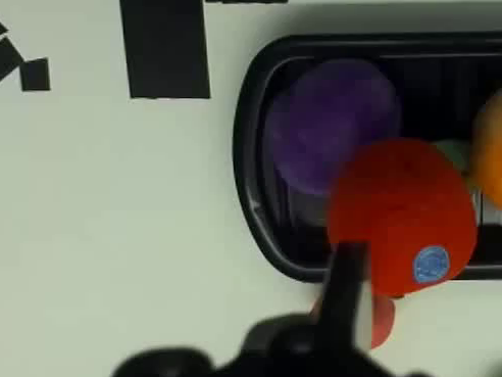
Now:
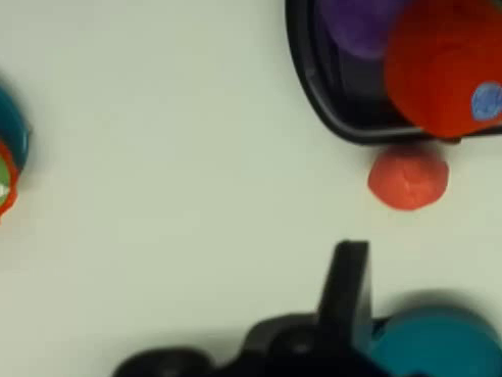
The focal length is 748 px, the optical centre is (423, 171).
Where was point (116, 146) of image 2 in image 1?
[46, 262]
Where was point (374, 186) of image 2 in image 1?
hidden
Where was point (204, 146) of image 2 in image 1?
[139, 268]
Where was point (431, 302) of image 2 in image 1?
out of view
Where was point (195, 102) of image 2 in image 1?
[133, 222]
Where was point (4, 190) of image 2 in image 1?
out of view
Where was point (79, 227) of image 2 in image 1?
out of view
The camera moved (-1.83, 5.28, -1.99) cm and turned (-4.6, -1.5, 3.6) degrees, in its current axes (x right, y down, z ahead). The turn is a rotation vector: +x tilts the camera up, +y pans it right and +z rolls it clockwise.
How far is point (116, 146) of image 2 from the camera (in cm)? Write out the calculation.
In image 1: (46, 262)
Lens distortion: small
Without the rotation = (46, 262) rotated by (4.6, 1.5, -3.6) degrees = (77, 223)
Parallax in y = 223 - 146 = 77 px
Pixels from centre = 223 - 171 = 52 px
Depth = (focal length * move down - pixels from centre * move ahead) / parallax = (748 * 5.28 - 52 * (-1.99)) / 77 = (3949.44 - (-103.48)) / 77 = 4052.92 / 77 = 52.6 cm
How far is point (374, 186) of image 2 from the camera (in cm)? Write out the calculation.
In image 1: hidden, so can't triangulate
Estimated depth ~ 50.2 cm
